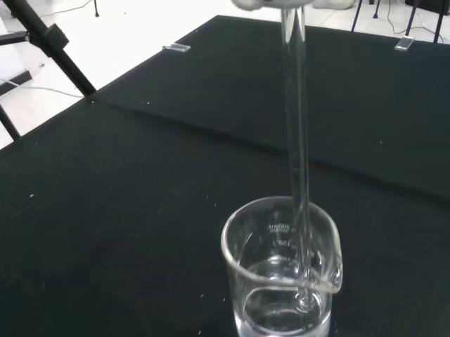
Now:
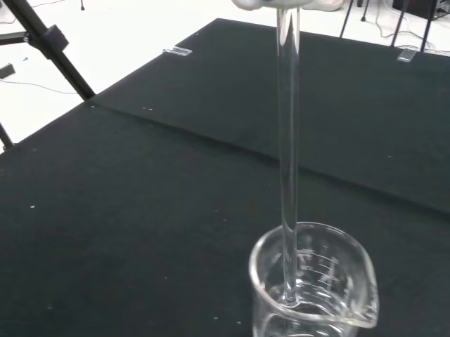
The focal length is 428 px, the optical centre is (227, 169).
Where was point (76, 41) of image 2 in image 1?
[90, 46]
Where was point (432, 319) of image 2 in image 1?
[415, 297]
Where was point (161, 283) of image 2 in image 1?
[149, 266]
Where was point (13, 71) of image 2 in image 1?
[30, 77]
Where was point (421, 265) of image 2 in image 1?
[407, 246]
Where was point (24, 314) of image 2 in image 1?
[18, 296]
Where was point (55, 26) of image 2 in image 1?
[54, 25]
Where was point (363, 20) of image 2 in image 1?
[375, 16]
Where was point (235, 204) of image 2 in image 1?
[225, 191]
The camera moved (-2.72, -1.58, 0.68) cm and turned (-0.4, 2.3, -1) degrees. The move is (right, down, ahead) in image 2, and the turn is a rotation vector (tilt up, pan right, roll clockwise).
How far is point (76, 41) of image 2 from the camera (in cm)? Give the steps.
Same point in image 1: (90, 46)
Lens distortion: small
Without the rotation = (90, 46) rotated by (0.4, -2.3, 1) degrees = (73, 38)
Shift in x = 73 - 76 = -3 px, too small to triangulate
Estimated depth ≈ 263.5 cm
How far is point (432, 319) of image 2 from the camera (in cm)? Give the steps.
Same point in image 1: (415, 297)
Lens distortion: small
Without the rotation = (415, 297) rotated by (0.4, -2.3, 1) degrees = (392, 295)
Shift in x = 392 - 432 = -40 px
Pixels from centre = 392 - 227 = 165 px
Depth = (focal length × move right - pixels from centre × move ahead) / shift = (428 × (-2.72) - 165 × 0.68) / (-40) = (-1164.16 - 112.2) / (-40) = -1276.36 / (-40) = 31.9 cm
